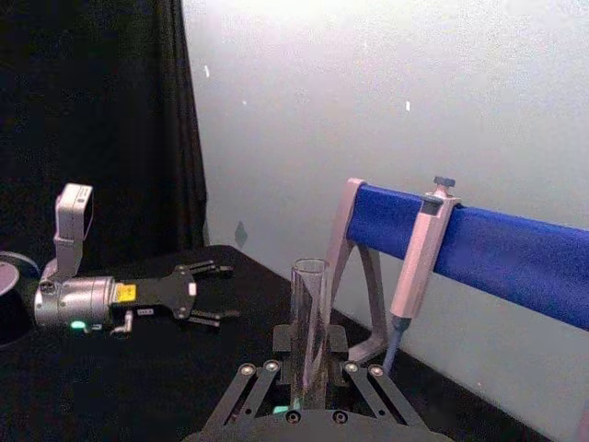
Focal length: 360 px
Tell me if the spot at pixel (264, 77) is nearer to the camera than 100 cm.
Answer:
Yes
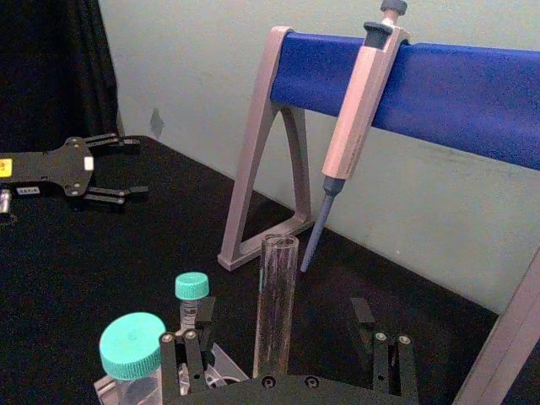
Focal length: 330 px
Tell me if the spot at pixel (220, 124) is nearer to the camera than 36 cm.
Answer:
No
